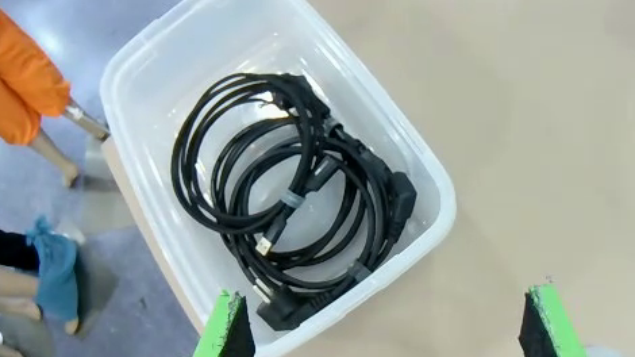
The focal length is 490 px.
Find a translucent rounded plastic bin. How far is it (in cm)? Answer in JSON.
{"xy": [243, 22], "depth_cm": 48.9}
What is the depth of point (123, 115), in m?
0.419
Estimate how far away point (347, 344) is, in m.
0.427
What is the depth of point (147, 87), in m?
0.468
